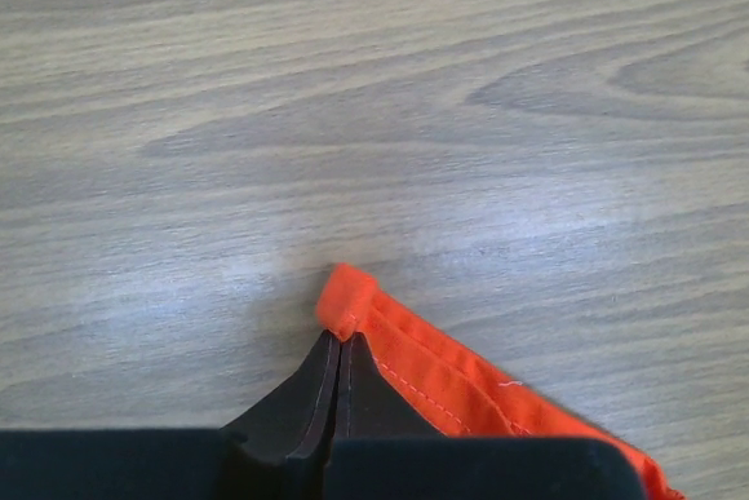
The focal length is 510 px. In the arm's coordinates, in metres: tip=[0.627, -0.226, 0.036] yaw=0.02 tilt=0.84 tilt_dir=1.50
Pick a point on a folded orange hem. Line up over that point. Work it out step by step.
Folded orange hem: pixel (439, 370)
Where the gripper would land: (342, 338)
Offset right in the image ~ 0.030 m
Offset up in the image ~ -0.010 m
Image right, in the arm's axes = (cos(yaw), sin(yaw)) = (cos(0.02), sin(0.02)) = (1.000, 0.020)
Image up, in the arm's axes = (-sin(yaw), cos(yaw)) = (-0.020, 1.000)
Move = offset right * image right + offset up * image up = 0.030 * (1.000, 0.020) + (-0.010) * (-0.020, 1.000) = (0.030, -0.009) m
Target = tip + move = (0.627, -0.226) + (0.030, -0.009) = (0.657, -0.235) m
Distance to move = sqrt(0.030**2 + (-0.009)**2) = 0.031 m
Lined up already (within 0.02 m)? 0.031 >= 0.02, so no
